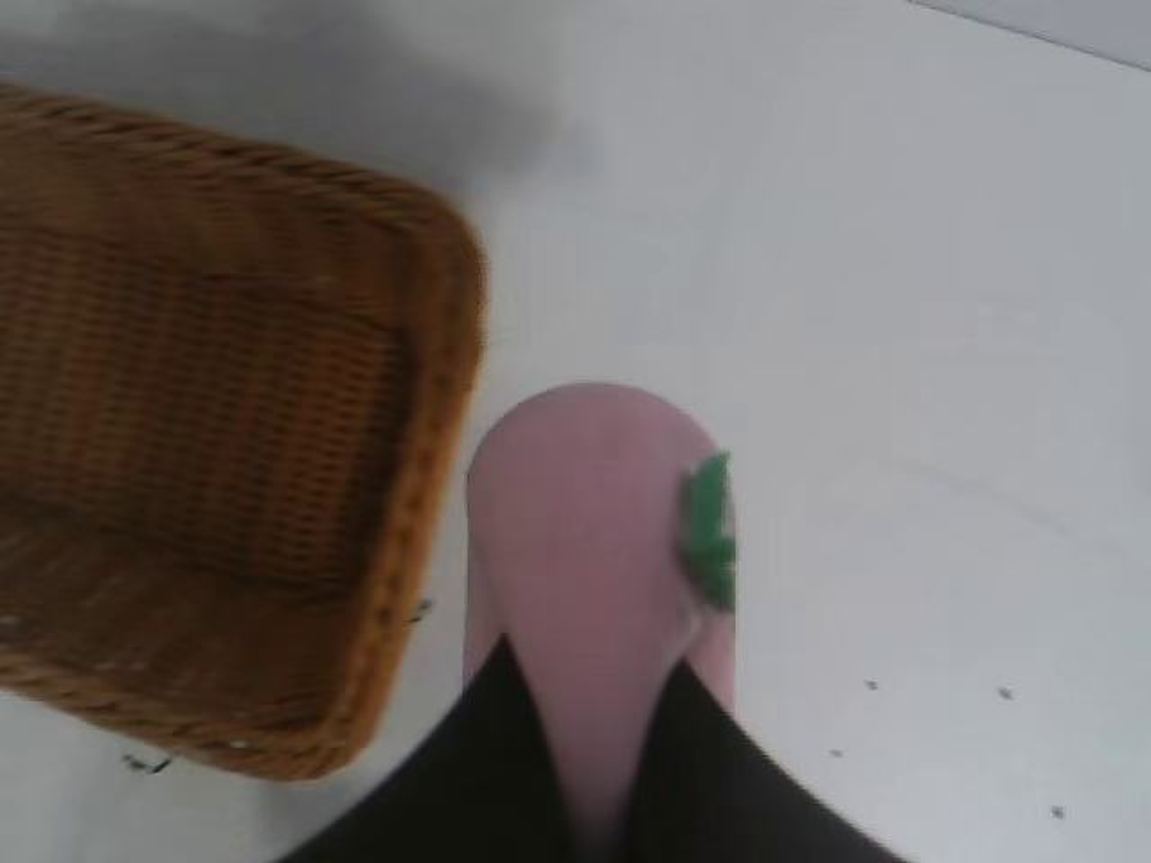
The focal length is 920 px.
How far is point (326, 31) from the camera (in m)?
0.363
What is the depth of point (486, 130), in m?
0.358
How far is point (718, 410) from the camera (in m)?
0.349
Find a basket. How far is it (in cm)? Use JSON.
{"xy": [241, 319], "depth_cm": 35.5}
